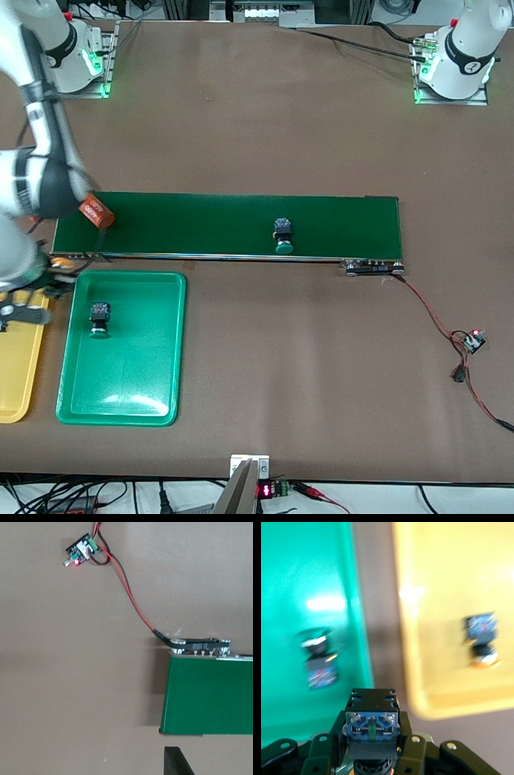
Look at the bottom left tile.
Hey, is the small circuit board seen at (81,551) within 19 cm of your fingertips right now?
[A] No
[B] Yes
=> [A]
